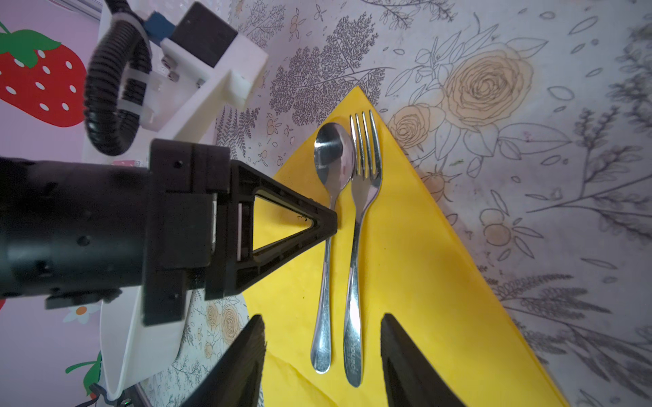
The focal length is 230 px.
Which way should the gripper move sideways to line up with the fork at (356,246), left or right? Right
which way should the gripper go, right or left, to give the paper napkin at (423,268) more room? Left
Hey, how would you shift the spoon at (326,246) so it ends up where the paper napkin at (423,268) is? Use the camera's left/right, up/down and forward/back. 53 mm right, 3 mm down, 41 mm back
